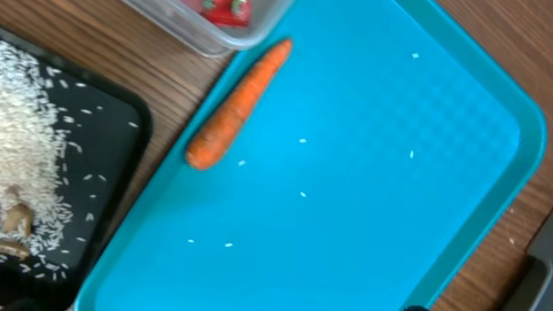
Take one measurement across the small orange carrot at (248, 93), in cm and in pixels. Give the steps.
Physical size ≈ 13.0 cm
Opposite edges: (194, 166), (289, 39)
Apparent size = √((289 − 194)² + (166 − 39)²) = 159 px
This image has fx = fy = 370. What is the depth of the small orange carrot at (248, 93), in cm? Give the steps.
Depth = focal length × physical size ÷ apparent size = 370 × 13.0 ÷ 159 = 30.3 cm
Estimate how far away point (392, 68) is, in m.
0.330
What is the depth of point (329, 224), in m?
0.351
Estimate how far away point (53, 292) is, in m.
0.314
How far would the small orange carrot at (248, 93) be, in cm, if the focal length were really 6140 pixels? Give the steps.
Depth = focal length × physical size ÷ apparent size = 6140 × 13.0 ÷ 159 = 502.0 cm
